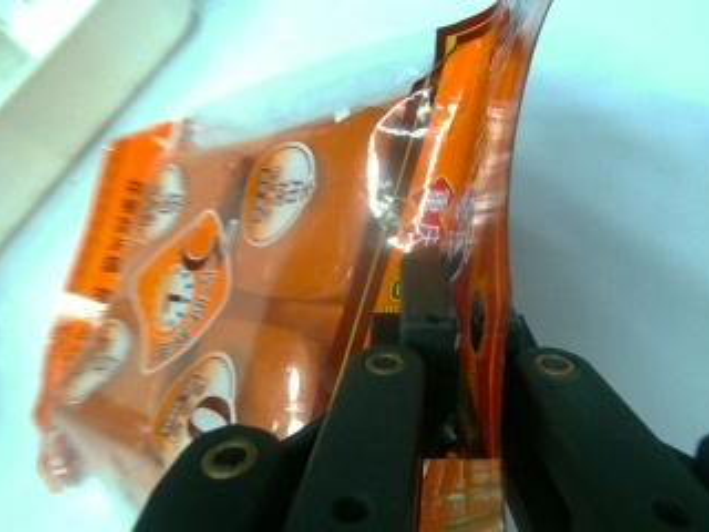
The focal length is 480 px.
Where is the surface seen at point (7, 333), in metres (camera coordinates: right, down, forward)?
(-0.171, 0.034, 0.252)

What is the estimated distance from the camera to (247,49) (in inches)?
9.93

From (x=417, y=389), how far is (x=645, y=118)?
17.1 centimetres

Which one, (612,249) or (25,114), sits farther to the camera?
(25,114)

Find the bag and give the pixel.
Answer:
[213, 289]

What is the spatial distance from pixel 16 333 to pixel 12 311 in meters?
0.01

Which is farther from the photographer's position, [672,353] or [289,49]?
[289,49]

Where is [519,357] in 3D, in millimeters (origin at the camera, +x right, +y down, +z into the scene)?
(26, 15, 74)

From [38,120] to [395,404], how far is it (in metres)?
0.24

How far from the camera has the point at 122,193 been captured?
0.20 metres

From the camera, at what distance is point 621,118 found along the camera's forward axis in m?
0.18

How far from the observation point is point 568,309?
170 millimetres

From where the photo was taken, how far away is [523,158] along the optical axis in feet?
0.62

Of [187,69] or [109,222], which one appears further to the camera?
[187,69]

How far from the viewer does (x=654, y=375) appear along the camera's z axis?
155 millimetres

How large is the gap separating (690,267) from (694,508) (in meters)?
0.15

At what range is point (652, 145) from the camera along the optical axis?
6.91 inches

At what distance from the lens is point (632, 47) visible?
0.19m
